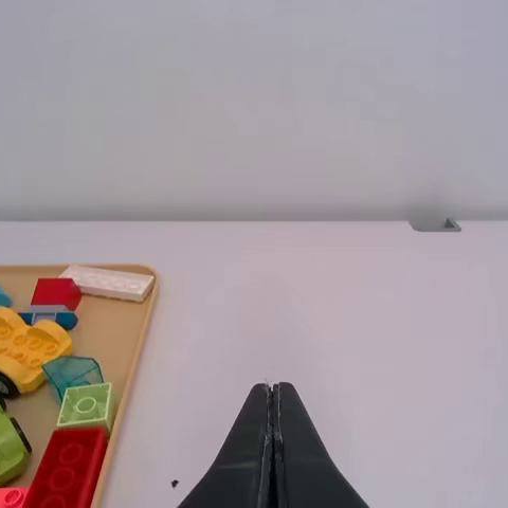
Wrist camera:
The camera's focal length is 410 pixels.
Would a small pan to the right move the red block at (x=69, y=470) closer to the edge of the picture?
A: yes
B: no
A: yes
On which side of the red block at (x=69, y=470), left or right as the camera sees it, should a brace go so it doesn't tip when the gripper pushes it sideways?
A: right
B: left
B: left
